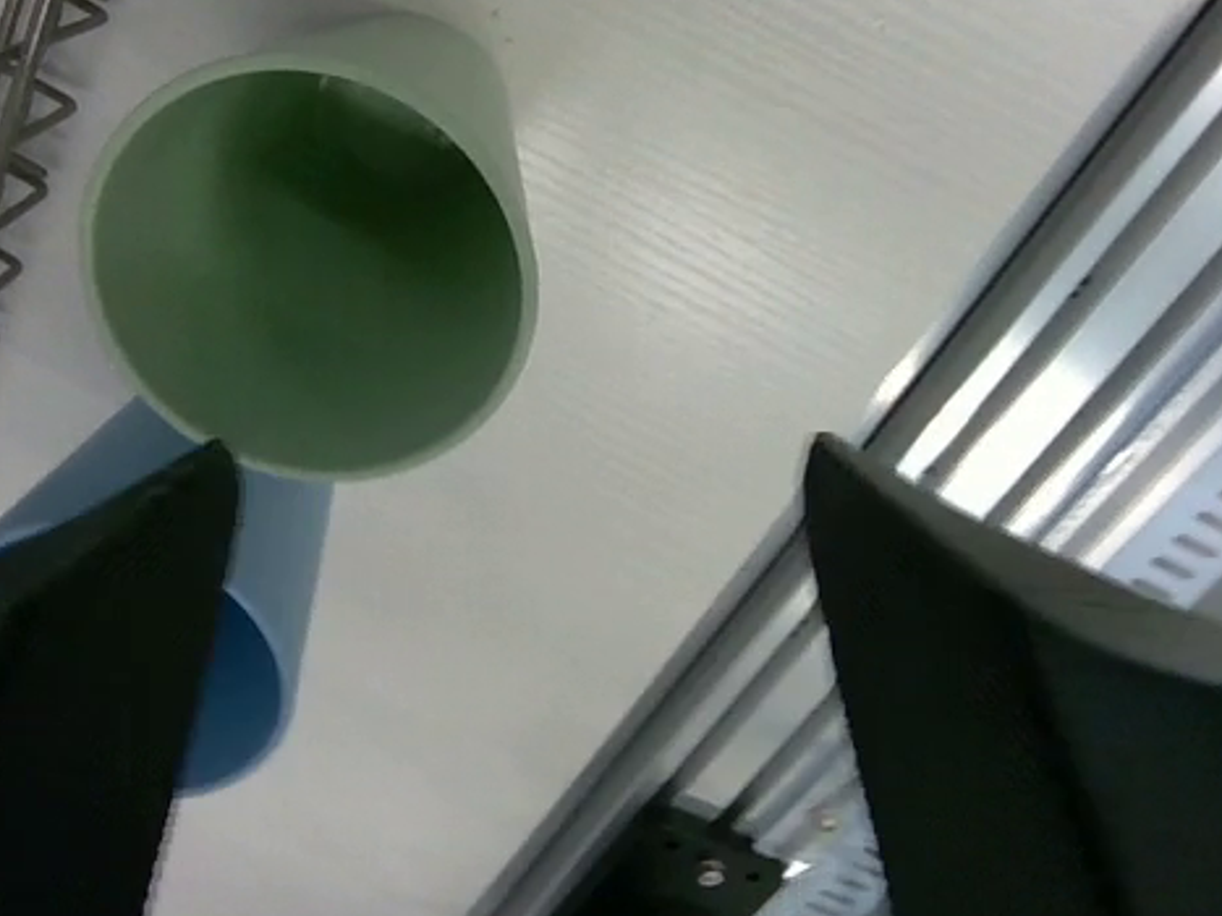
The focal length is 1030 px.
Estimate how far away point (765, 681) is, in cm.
39.7
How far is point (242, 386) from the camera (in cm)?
22.0
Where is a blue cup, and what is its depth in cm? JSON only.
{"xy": [249, 692], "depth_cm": 27.2}
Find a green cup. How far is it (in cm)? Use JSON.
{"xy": [312, 268], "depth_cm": 26.6}
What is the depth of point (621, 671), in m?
0.40
